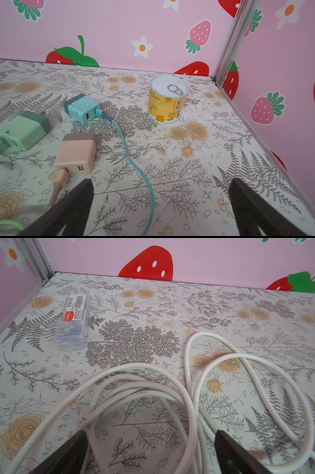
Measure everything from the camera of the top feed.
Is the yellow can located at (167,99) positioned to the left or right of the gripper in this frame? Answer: Right.
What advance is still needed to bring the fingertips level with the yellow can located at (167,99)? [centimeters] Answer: 16.4 centimeters.
